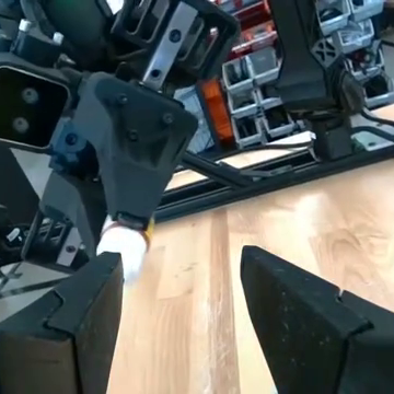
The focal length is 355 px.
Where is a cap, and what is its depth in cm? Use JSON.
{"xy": [125, 243], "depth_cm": 12.8}
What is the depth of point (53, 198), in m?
0.191
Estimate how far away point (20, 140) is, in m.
0.200
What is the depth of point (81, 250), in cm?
23.3
